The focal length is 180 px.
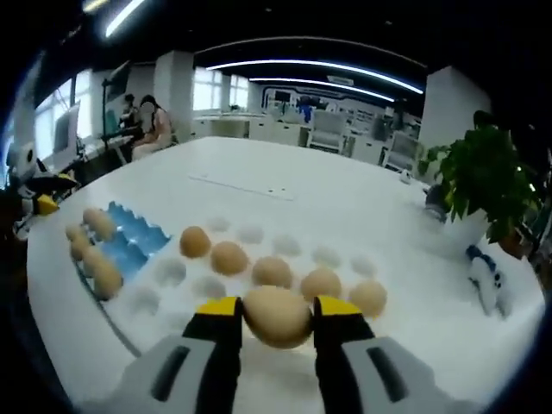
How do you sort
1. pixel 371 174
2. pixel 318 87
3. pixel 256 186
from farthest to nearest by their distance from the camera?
pixel 318 87 → pixel 371 174 → pixel 256 186

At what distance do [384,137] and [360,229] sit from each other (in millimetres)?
2983

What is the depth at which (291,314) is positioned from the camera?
9.2 cm

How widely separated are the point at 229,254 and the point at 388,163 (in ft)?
8.275

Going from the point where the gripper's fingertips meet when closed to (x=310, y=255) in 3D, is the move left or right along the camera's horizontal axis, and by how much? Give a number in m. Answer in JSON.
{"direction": "right", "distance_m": 0.032}

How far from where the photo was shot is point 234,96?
5.277 meters

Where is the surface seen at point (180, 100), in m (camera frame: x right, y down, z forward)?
(-2.240, -2.604, 3.125)

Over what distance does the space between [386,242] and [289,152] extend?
62.9 centimetres

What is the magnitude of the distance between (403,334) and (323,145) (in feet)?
7.853

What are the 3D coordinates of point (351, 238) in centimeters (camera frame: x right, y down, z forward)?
(12.9, 4.4, 29.9)

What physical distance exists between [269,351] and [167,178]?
509 millimetres

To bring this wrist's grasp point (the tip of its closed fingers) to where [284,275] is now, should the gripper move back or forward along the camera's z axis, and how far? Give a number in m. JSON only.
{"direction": "forward", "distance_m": 0.045}

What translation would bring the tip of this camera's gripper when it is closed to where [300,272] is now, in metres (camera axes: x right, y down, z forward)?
(0.014, 0.010, 0.068)

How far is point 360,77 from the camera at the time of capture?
3.975 metres

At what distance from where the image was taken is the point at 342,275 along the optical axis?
7.77 inches

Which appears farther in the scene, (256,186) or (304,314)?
(256,186)

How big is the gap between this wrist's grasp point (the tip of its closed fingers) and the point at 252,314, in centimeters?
4.2

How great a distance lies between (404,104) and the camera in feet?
13.288

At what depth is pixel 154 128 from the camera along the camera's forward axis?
1.676 meters

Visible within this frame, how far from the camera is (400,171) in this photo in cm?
200.3

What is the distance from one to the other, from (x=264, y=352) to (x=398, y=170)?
2.607m

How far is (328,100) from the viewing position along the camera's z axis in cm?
541.9

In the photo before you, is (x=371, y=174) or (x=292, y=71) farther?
(x=292, y=71)

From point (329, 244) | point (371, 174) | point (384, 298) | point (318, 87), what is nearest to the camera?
point (384, 298)

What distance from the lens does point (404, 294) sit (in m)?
0.193

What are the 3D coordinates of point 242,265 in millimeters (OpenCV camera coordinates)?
(-38, 55, 186)

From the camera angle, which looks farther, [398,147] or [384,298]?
[398,147]
